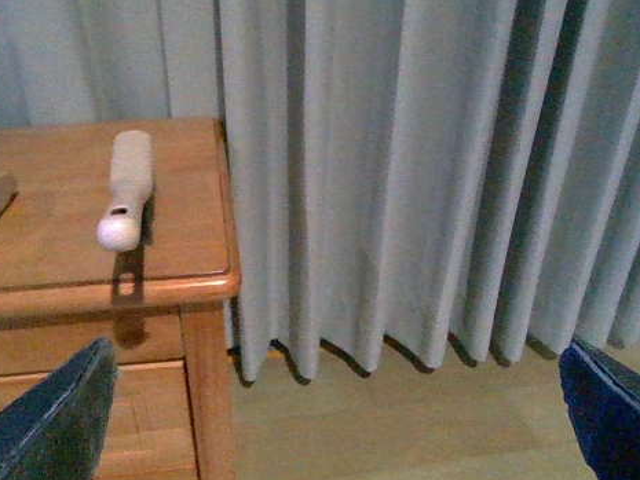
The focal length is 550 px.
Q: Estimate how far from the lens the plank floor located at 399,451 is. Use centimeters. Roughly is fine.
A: 88 centimeters
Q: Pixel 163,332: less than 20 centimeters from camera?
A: no
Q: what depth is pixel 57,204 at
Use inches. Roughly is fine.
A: 22 inches
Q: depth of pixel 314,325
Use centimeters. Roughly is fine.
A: 93 centimeters
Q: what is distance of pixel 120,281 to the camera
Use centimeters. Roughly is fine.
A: 45 centimeters
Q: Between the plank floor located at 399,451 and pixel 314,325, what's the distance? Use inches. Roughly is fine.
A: 10 inches
